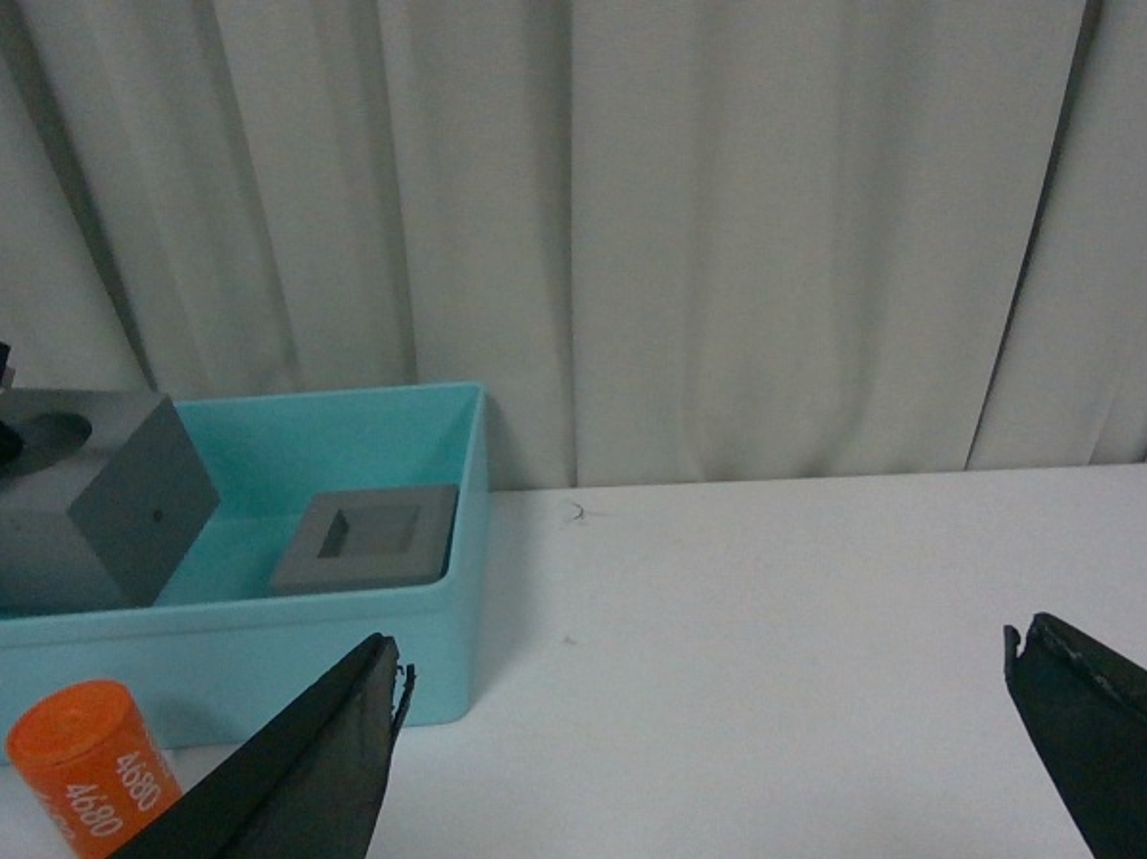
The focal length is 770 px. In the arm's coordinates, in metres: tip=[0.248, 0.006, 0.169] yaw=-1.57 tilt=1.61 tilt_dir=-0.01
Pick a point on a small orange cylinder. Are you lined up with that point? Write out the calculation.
Small orange cylinder: pixel (96, 771)
Spot straight below the gripper: below the image
Gap right in the image: about -0.231 m
Gap up in the image: about 0.144 m
Image right, in the arm's axes = (cos(yaw), sin(yaw)) = (cos(-1.57), sin(-1.57)) = (0.001, -1.000)
Image up, in the arm's axes = (-sin(yaw), cos(yaw)) = (1.000, 0.001)
Move = gap right * image right + gap up * image up = -0.231 * (0.001, -1.000) + 0.144 * (1.000, 0.001) = (0.144, 0.231) m
New position = tip + move = (0.248, 0.006) + (0.144, 0.231) = (0.392, 0.237) m
Distance to move = sqrt(0.144^2 + 0.231^2) = 0.272 m
Lined up (within 0.02 m)? 0.272 >= 0.02, so no
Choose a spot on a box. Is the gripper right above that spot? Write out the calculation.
Box: pixel (211, 660)
Spot straight below the gripper: below the image
Gap right in the image: about -0.212 m
Gap up in the image: about 0.208 m
Image right, in the arm's axes = (cos(yaw), sin(yaw)) = (cos(-1.57), sin(-1.57)) = (0.001, -1.000)
Image up, in the arm's axes = (-sin(yaw), cos(yaw)) = (1.000, 0.001)
Move = gap right * image right + gap up * image up = -0.212 * (0.001, -1.000) + 0.208 * (1.000, 0.001) = (0.208, 0.212) m
New position = tip + move = (0.248, 0.006) + (0.208, 0.212) = (0.456, 0.218) m
Distance to move = sqrt(0.208^2 + 0.212^2) = 0.297 m
Lined up (within 0.02 m)? 0.297 >= 0.02, so no
